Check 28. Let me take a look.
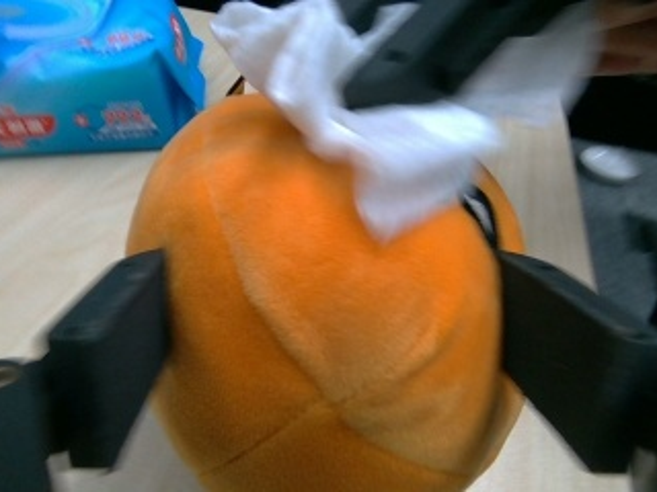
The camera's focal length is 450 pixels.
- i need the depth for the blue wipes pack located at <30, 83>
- 215 millimetres.
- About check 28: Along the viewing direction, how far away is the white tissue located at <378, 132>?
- 85 millimetres.
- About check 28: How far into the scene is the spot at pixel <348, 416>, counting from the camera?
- 71 millimetres.
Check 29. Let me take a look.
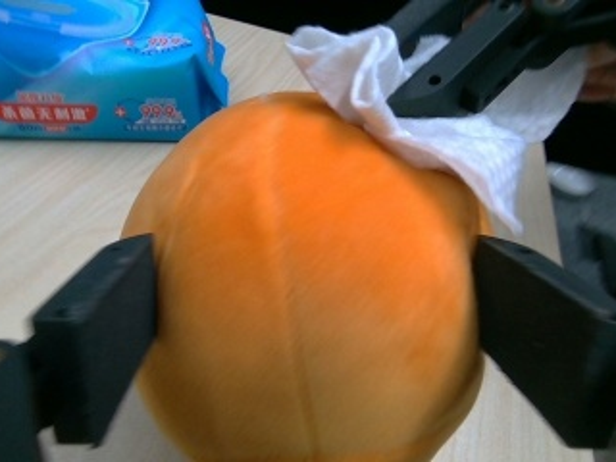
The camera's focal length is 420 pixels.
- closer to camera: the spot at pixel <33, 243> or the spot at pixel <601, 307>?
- The spot at pixel <601, 307>.
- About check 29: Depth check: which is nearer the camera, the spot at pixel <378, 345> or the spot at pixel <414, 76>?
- The spot at pixel <378, 345>.
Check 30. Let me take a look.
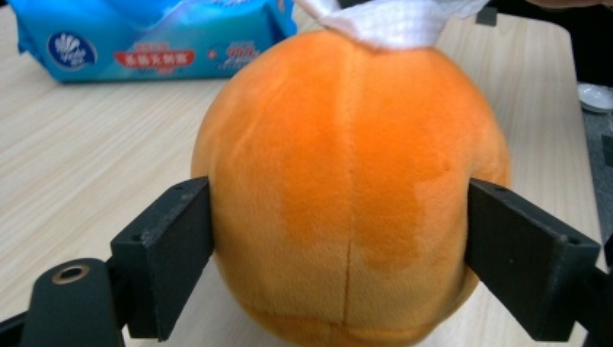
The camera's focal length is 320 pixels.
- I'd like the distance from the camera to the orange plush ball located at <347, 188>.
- 72 millimetres.
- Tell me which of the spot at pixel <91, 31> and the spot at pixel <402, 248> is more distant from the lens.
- The spot at pixel <91, 31>.
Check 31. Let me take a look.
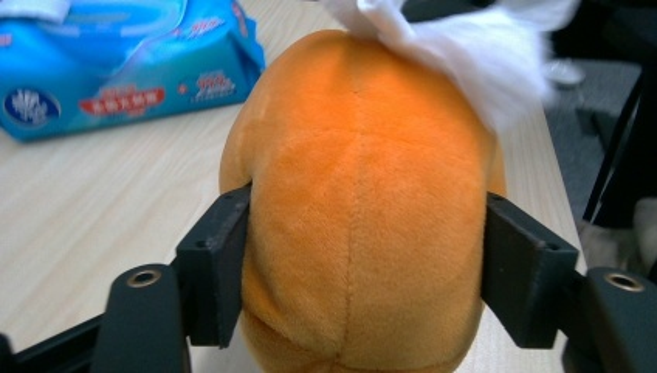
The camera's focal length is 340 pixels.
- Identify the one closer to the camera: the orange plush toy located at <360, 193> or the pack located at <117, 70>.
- The orange plush toy.
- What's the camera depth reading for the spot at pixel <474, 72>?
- 89 millimetres.
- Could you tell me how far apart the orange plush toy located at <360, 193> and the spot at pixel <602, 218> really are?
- 409 millimetres.
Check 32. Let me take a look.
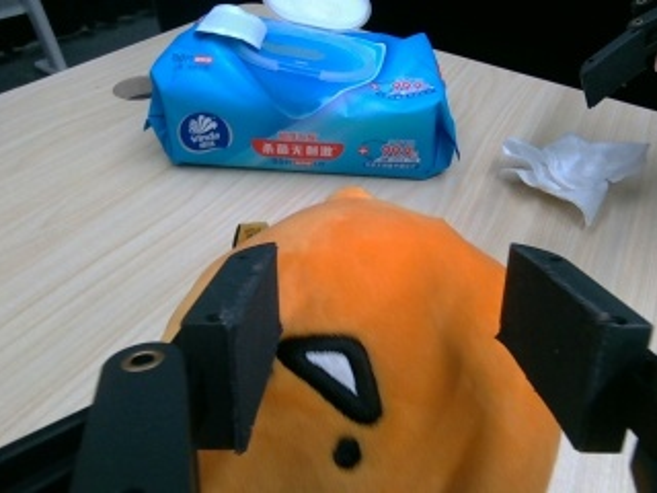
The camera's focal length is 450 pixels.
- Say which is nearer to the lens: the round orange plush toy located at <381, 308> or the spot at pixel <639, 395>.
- The spot at pixel <639, 395>.
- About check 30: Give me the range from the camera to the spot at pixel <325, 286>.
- 76 millimetres.
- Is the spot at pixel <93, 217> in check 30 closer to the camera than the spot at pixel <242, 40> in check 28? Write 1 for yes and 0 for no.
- 0
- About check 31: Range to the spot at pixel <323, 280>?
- 70 millimetres.
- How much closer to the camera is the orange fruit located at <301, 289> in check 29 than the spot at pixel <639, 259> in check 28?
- 1232 millimetres.
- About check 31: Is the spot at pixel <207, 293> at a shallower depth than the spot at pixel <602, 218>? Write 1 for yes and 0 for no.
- 1
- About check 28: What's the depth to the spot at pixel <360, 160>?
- 83 millimetres.
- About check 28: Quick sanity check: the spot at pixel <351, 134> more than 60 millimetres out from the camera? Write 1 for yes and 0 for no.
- 1
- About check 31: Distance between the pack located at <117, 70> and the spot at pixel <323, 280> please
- 248 millimetres.
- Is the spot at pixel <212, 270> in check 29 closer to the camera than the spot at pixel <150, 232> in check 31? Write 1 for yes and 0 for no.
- 1
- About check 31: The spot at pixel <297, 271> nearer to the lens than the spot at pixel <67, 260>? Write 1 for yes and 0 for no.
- 1
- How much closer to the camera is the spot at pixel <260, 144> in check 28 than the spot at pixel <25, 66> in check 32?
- 1751 millimetres.
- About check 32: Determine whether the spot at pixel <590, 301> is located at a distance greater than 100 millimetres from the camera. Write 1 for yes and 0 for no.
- 0
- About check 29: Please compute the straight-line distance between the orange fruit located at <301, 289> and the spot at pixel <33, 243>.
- 186 millimetres.
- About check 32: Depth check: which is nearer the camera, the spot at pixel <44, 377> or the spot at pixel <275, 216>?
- The spot at pixel <44, 377>.
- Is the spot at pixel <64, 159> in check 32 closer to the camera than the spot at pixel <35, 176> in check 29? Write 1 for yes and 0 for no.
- 0
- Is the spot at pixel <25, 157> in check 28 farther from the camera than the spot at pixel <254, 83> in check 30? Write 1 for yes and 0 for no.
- 1
